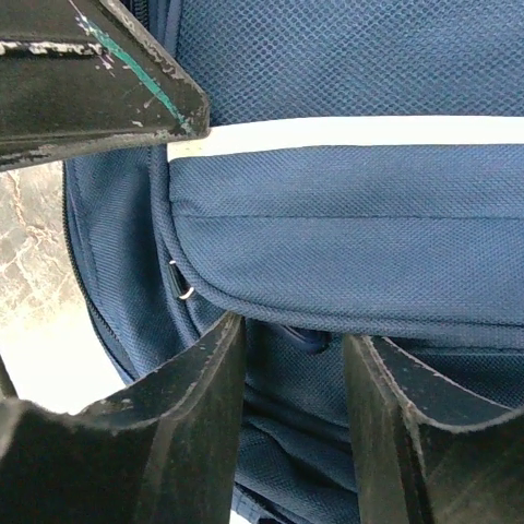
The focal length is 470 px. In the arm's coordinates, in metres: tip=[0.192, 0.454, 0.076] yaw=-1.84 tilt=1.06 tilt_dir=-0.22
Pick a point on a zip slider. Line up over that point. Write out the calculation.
Zip slider: at (183, 289)
Spot straight below the gripper: (293, 316)
Gap right in the picture ≈ -0.033 m
Gap up in the picture ≈ 0.008 m
Picture right, in the arm's axes = (cos(yaw), sin(yaw)) = (cos(-1.84), sin(-1.84)) = (-0.266, -0.964)
Picture up, in the arm's axes = (-sin(yaw), cos(yaw)) = (0.964, -0.266)
Move = gap right · picture right + gap up · picture up = -0.033 · (-0.266, -0.964) + 0.008 · (0.964, -0.266) = (0.016, 0.030) m
Target = tip + move = (0.192, 0.454) + (0.016, 0.030) = (0.208, 0.484) m
Length of the move = √(0.016² + 0.030²) = 0.034 m
Lined up before moving (within 0.02 m)? 0.034 ≥ 0.02, so no
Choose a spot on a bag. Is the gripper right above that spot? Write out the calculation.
Bag: at (496, 212)
Spot straight below the gripper: (293, 316)
Gap right in the picture ≈ 0.053 m
Gap up in the picture ≈ 0.024 m
Picture right, in the arm's axes = (cos(yaw), sin(yaw)) = (cos(-1.84), sin(-1.84)) = (-0.266, -0.964)
Picture up, in the arm's axes = (-sin(yaw), cos(yaw)) = (0.964, -0.266)
Move = gap right · picture right + gap up · picture up = 0.053 · (-0.266, -0.964) + 0.024 · (0.964, -0.266) = (0.009, -0.057) m
Target = tip + move = (0.192, 0.454) + (0.009, -0.057) = (0.201, 0.397) m
Length of the move = √(0.009² + (-0.057)²) = 0.058 m
Lined up (within 0.02 m)? 0.058 ≥ 0.02, so no
